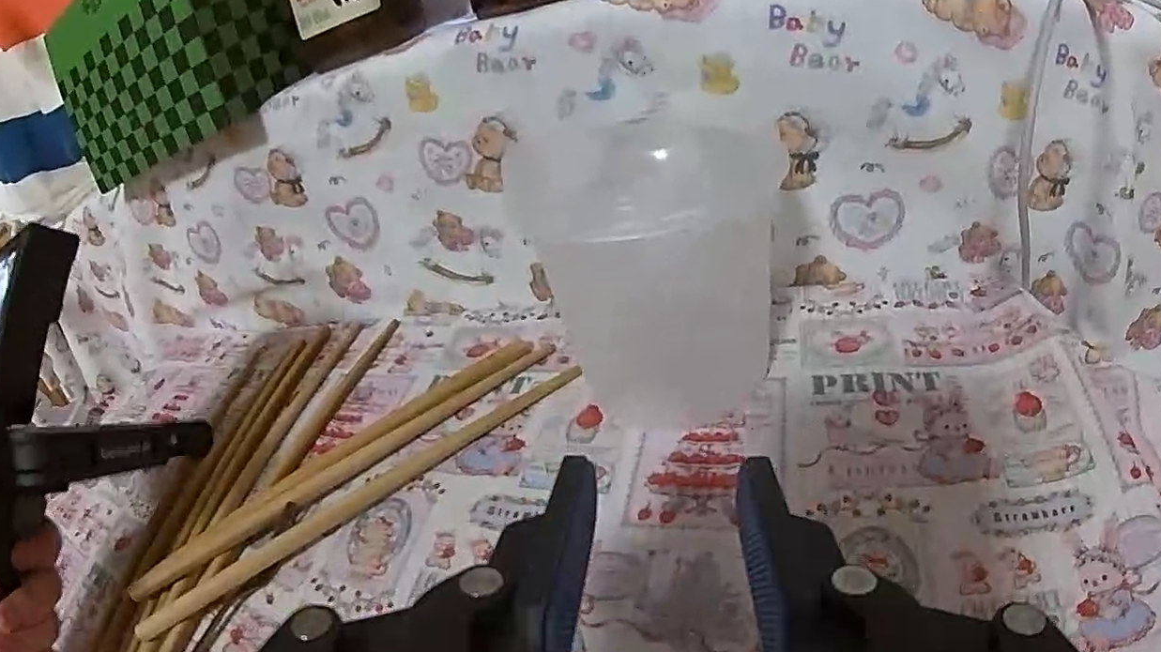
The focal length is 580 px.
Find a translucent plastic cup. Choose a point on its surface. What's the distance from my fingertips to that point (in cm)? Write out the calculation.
Where the fingertips would meet: pixel (671, 483), depth: about 12.9 cm
Translucent plastic cup: pixel (647, 218), depth: about 15.2 cm
Ahead = object depth - fingertip depth = 15.2 - 12.9 = 2.3 cm
Right of the fingertips: about -0.6 cm
Down from the fingertips: about -6.5 cm
Straight-line distance = sqrt(ahead^2 + right^2 + down^2) = sqrt(2.3^2 + (-0.6)^2 + (-6.5)^2) = 6.9 cm
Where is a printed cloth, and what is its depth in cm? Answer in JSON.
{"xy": [975, 455], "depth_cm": 17.8}
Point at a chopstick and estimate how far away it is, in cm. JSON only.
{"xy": [307, 532], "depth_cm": 18.4}
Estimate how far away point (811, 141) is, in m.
0.229
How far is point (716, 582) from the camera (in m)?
0.159
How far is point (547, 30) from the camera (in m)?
0.208
